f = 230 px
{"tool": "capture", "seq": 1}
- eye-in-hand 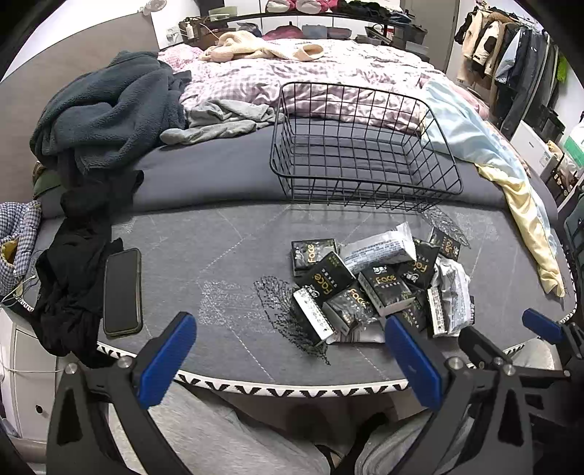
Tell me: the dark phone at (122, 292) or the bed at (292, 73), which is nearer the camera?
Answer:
The dark phone
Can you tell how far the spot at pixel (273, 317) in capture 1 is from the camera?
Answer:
Roughly 29.3 cm
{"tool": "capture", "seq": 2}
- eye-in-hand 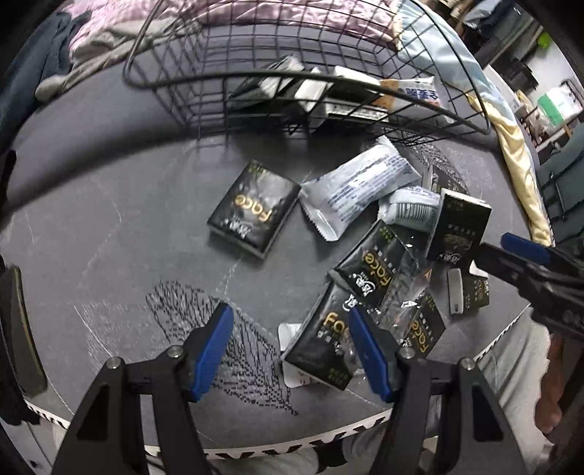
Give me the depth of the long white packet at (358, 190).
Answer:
Roughly 16.9 cm
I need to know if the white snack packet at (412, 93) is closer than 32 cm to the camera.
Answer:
Yes
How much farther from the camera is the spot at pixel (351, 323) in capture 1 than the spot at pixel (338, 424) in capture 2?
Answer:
10.5 cm
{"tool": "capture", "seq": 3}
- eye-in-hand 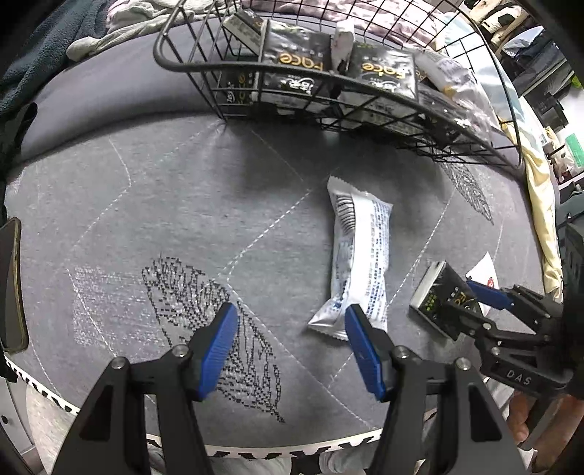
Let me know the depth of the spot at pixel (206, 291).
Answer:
Roughly 12.9 cm
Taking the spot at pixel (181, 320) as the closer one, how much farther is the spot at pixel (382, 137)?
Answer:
Roughly 4.6 cm
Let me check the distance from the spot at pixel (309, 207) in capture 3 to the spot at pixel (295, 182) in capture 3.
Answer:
Roughly 2.0 cm
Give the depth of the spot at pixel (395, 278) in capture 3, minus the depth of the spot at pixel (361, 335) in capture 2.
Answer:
5.6 cm
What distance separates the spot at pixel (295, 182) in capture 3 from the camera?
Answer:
Roughly 15.4 cm
